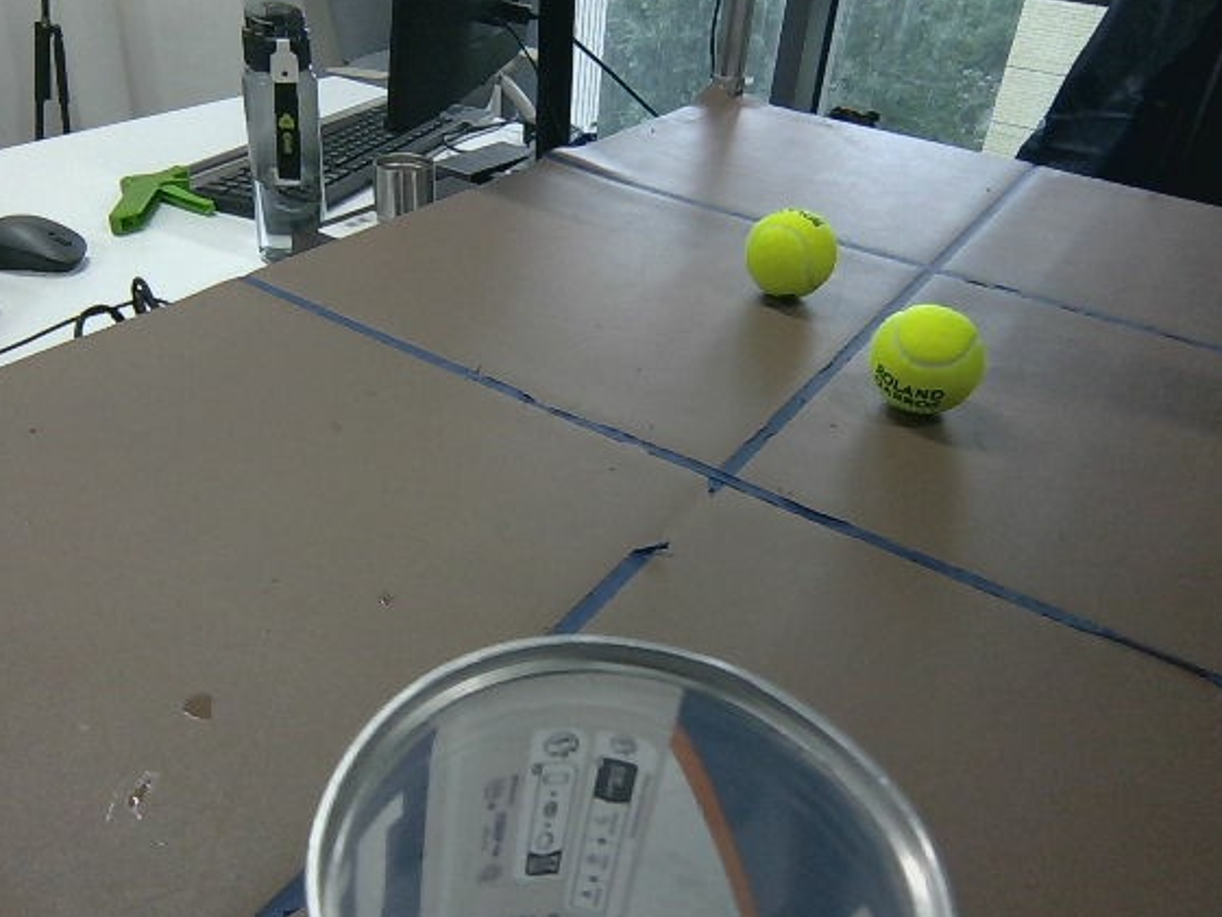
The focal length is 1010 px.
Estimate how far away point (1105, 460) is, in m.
0.612
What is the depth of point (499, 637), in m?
0.450
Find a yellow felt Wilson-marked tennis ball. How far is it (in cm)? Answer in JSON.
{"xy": [926, 347], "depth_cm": 60.9}
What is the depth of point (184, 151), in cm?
127.6
